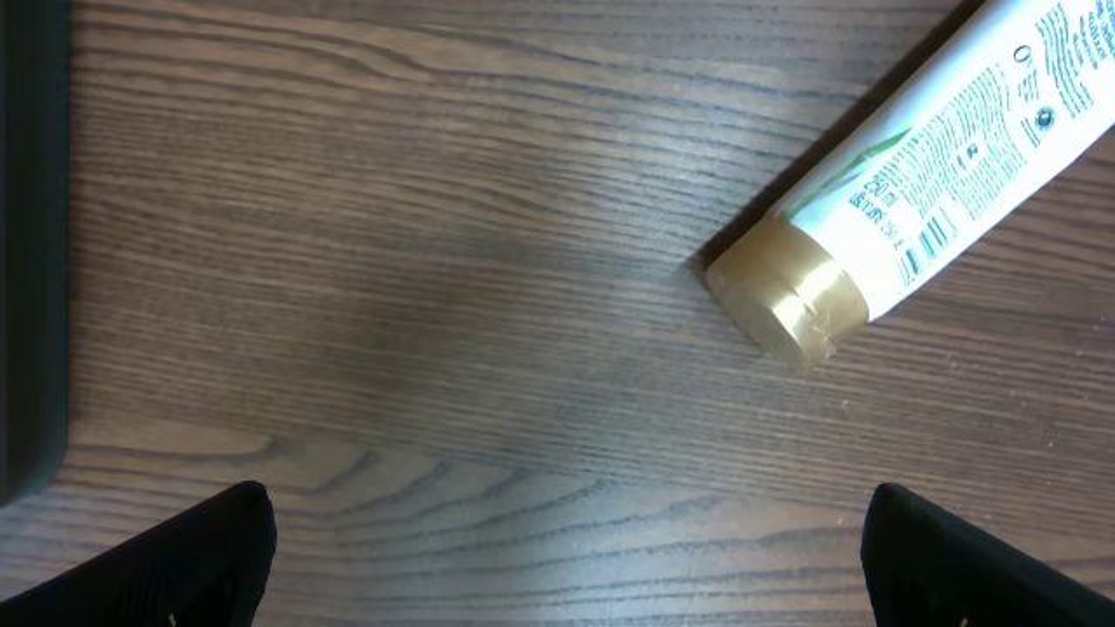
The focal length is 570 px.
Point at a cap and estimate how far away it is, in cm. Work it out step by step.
Pixel: (784, 288)
Opposite edges: (740, 241), (836, 347)
Apparent span = sqrt((836 - 740)**2 + (347 - 241)**2) = 143 px
Real span ~ 4.5 cm
Depth = focal length * real span / apparent span = 570 * 4.5 / 143 = 17.9 cm
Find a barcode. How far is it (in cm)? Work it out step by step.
Pixel: (919, 260)
Opposite edges: (902, 281), (948, 220)
Apparent span = sqrt((948 - 902)**2 + (281 - 220)**2) = 76 px
Real span ~ 2.4 cm
Depth = focal length * real span / apparent span = 570 * 2.4 / 76 = 18.0 cm
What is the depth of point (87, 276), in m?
0.224
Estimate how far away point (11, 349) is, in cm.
20.4
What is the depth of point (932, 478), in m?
0.228
